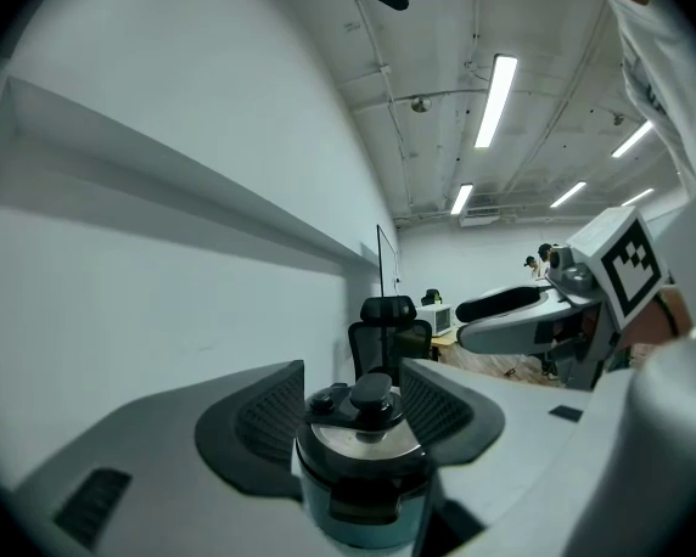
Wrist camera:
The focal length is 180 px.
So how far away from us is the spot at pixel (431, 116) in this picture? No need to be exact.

About 1.71 metres.

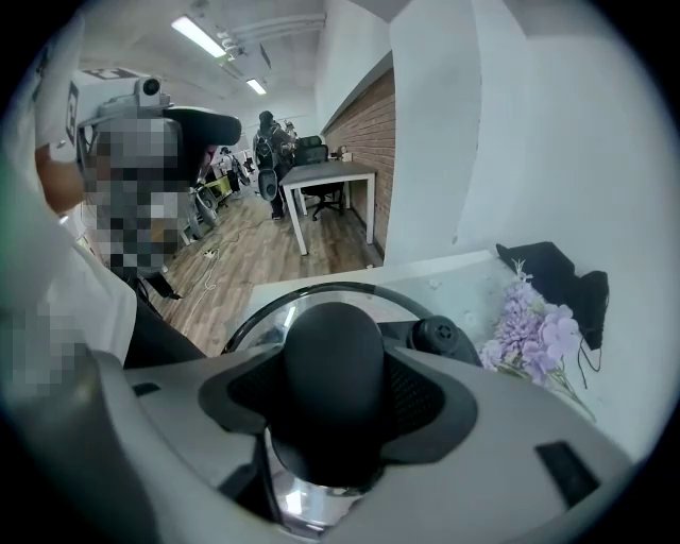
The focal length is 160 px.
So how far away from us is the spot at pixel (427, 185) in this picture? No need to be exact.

About 0.41 metres.

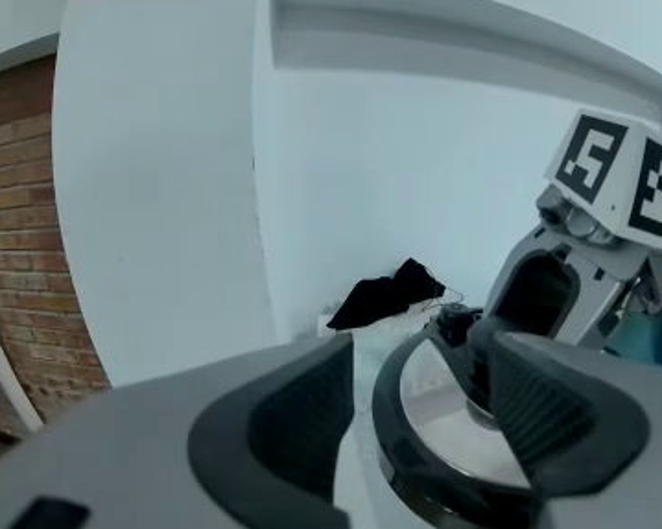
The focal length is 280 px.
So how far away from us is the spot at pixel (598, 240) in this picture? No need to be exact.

About 0.12 metres.

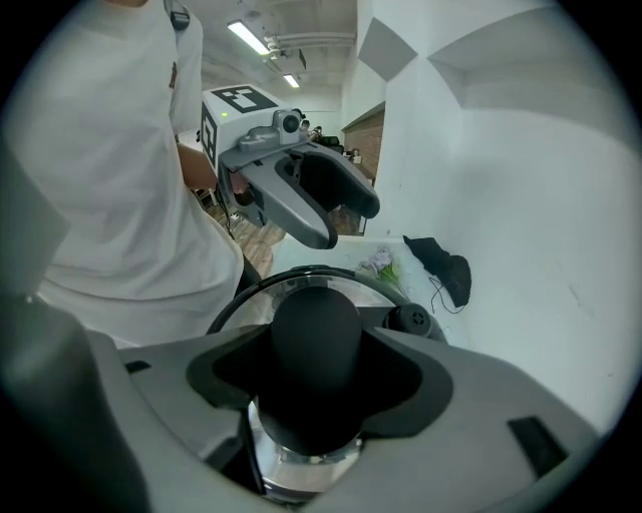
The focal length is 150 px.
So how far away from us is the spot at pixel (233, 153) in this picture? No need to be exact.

About 0.11 metres.

